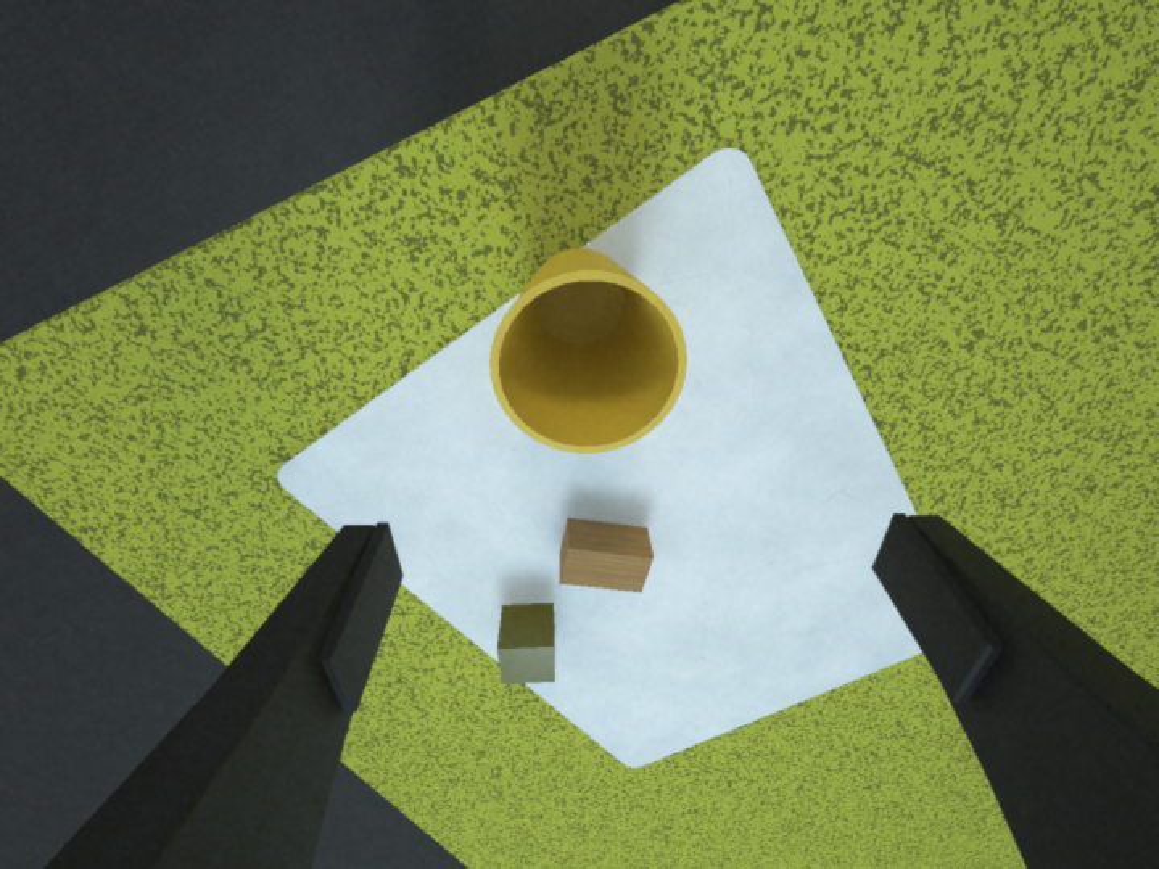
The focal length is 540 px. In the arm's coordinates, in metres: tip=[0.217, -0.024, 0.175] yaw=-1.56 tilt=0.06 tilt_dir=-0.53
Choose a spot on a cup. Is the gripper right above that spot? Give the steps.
Cup: pixel (588, 356)
Spot straight below the gripper: (589, 290)
Offset right in the picture ≈ -0.001 m
Offset up in the picture ≈ -0.027 m
Picture right, in the arm's axes = (cos(yaw), sin(yaw)) = (cos(-1.56), sin(-1.56)) = (0.011, -1.000)
Picture up, in the arm's axes = (-sin(yaw), cos(yaw)) = (1.000, 0.011)
Move = offset right * picture right + offset up * picture up = -0.001 * (0.011, -1.000) + (-0.027) * (1.000, 0.011) = (-0.027, 0.001) m
Goal = tip + move = (0.217, -0.024) + (-0.027, 0.001) = (0.190, -0.023) m
Length of the move = sqrt((-0.027)^2 + 0.001^2) = 0.027 m
Lined up (within 0.02 m)? 0.027 >= 0.02, so no
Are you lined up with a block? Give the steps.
Block: pixel (606, 555)
Spot straight below the gripper: (589, 290)
Offset right in the picture ≈ 0.006 m
Offset up in the picture ≈ -0.139 m
Picture right, in the arm's axes = (cos(yaw), sin(yaw)) = (cos(-1.56), sin(-1.56)) = (0.011, -1.000)
Picture up, in the arm's axes = (-sin(yaw), cos(yaw)) = (1.000, 0.011)
Move = offset right * picture right + offset up * picture up = 0.006 * (0.011, -1.000) + (-0.139) * (1.000, 0.011) = (-0.139, -0.008) m
Goal = tip + move = (0.217, -0.024) + (-0.139, -0.008) = (0.078, -0.032) m
Length of the move = sqrt((-0.139)^2 + (-0.008)^2) = 0.139 m
Lined up (within 0.02 m)? 0.139 >= 0.02, so no
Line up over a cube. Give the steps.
Cube: pixel (527, 644)
Spot straight below the gripper: (589, 290)
Offset right in the picture ≈ -0.040 m
Offset up in the picture ≈ -0.204 m
Picture right, in the arm's axes = (cos(yaw), sin(yaw)) = (cos(-1.56), sin(-1.56)) = (0.011, -1.000)
Picture up, in the arm's axes = (-sin(yaw), cos(yaw)) = (1.000, 0.011)
Move = offset right * picture right + offset up * picture up = -0.040 * (0.011, -1.000) + (-0.204) * (1.000, 0.011) = (-0.204, 0.038) m
Goal = tip + move = (0.217, -0.024) + (-0.204, 0.038) = (0.013, 0.014) m
Length of the move = sqrt((-0.204)^2 + 0.038^2) = 0.208 m
Already lined up (within 0.02 m)? 0.208 >= 0.02, so no
